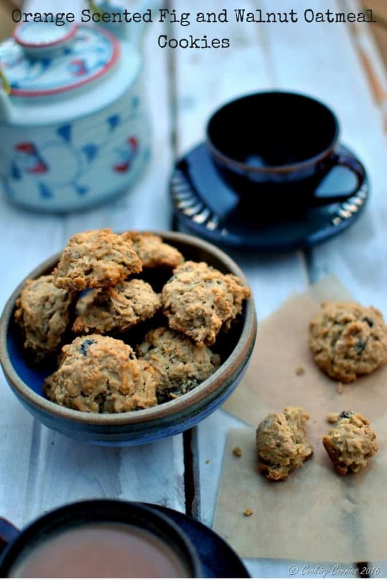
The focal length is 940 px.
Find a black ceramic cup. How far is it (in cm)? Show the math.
Location: (278, 148)
Edge pixels: (207, 126), (364, 173)
Size in pixels = √((364 − 207)² + (173 − 126)²) = 164 px
Physical size ≈ 12.2 cm
Distance = focal length × physical size ÷ size in pixels = 940 × 12.2 ÷ 164 = 69.9 cm
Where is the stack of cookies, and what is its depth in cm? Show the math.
Location: (121, 307)
Edge pixels: (22, 335), (241, 305)
Size in pixels = √((241 − 22)² + (335 − 305)²) = 221 px
Physical size ≈ 12.4 cm
Distance = focal length × physical size ÷ size in pixels = 940 × 12.4 ÷ 221 = 52.7 cm
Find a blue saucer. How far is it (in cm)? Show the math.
Location: (261, 216)
Edge pixels: (172, 200), (355, 220)
Size in pixels = √((355 − 172)² + (220 − 200)²) = 184 px
Physical size ≈ 13.0 cm
Distance = focal length × physical size ÷ size in pixels = 940 × 13.0 ÷ 184 = 66.4 cm
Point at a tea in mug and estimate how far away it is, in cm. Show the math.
Location: (100, 553)
Edge pixels: (18, 557), (177, 555)
Size in pixels = √((177 − 18)² + (557 − 555)²) = 159 px
Physical size ≈ 7.5 cm
Distance = focal length × physical size ÷ size in pixels = 940 × 7.5 ÷ 159 = 44.3 cm
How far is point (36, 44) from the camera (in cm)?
66.0
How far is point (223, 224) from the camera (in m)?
0.661
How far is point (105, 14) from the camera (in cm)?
71.8
